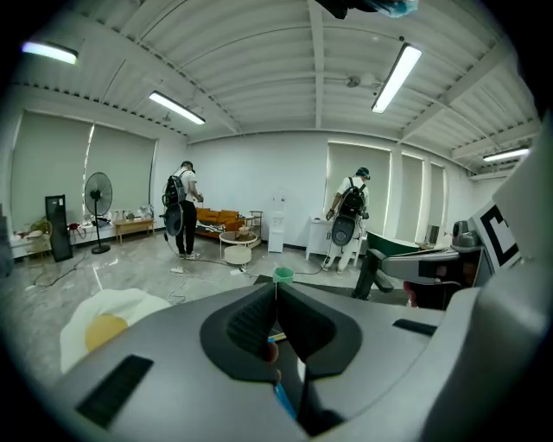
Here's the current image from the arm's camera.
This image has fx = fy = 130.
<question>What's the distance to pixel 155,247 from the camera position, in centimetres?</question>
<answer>The camera is 213.9 cm from pixel 155,247.</answer>
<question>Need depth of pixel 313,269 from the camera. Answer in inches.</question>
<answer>About 84.4 in from the camera.</answer>
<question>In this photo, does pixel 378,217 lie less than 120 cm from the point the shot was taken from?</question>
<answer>no</answer>
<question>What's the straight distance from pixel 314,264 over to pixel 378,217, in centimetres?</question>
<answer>About 198.0 cm, straight-line.</answer>
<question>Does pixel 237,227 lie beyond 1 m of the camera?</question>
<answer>yes</answer>
